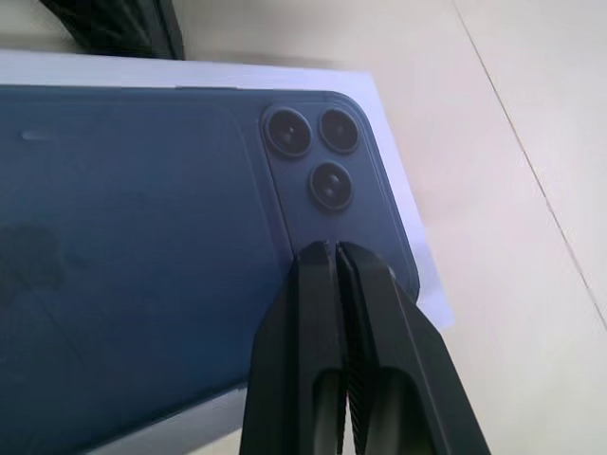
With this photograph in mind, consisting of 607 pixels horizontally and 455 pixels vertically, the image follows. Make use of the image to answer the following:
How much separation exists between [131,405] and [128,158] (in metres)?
0.054

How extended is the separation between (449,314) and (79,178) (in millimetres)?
114

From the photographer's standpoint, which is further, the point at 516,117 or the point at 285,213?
the point at 516,117

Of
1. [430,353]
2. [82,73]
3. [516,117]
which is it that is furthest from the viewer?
[516,117]

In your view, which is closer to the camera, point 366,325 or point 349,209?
point 366,325

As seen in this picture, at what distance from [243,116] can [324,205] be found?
35 millimetres

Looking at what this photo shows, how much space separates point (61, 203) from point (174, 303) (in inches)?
1.28

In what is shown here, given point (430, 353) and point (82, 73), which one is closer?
point (430, 353)

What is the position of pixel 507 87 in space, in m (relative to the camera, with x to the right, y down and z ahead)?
(0.128, -0.085, 0.225)

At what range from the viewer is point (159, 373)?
7.9cm

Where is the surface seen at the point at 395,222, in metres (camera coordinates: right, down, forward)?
(0.032, -0.002, 0.125)

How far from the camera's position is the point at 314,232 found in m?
0.109

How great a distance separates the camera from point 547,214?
217 mm

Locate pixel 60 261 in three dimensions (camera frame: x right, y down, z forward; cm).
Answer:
(-5.0, 0.7, 7.7)

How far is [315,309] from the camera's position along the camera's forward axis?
0.066m

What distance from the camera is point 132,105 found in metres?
0.092

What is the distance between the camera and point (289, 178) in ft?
0.358

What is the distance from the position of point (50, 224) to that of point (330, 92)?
0.300 ft

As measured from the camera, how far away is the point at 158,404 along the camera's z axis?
7.7 cm

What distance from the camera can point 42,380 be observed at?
0.233 feet

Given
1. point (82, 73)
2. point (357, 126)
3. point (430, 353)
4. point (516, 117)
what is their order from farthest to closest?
point (516, 117)
point (357, 126)
point (82, 73)
point (430, 353)

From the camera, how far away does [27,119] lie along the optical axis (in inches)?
3.18
